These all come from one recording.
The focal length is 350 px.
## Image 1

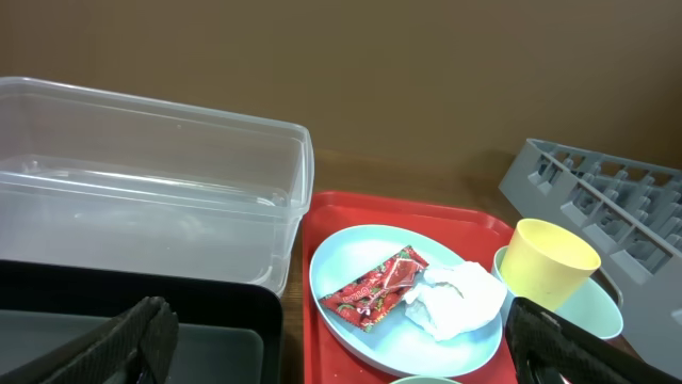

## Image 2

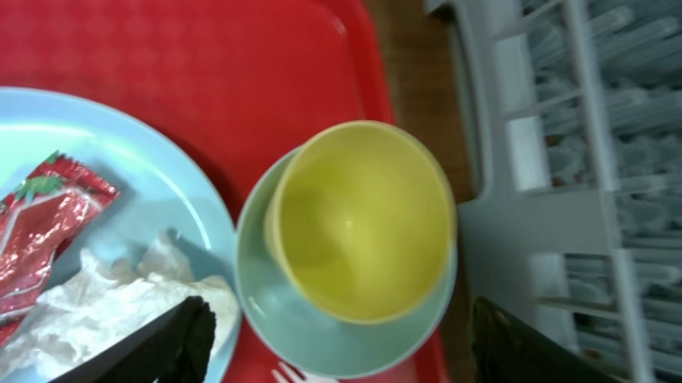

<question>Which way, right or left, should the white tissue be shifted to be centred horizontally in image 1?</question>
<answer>left</answer>
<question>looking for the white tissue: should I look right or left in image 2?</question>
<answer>left</answer>
